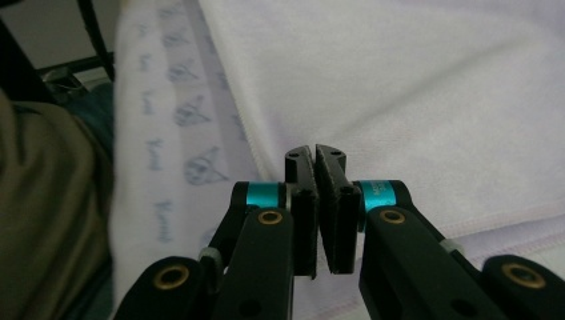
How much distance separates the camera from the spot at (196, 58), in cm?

roughly 25.4 cm

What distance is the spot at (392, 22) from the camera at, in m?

roughly 0.249 m

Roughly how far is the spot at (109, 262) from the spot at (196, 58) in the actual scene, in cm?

roughly 19.5 cm

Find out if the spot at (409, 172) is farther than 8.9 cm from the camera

yes

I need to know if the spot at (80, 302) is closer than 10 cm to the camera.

no

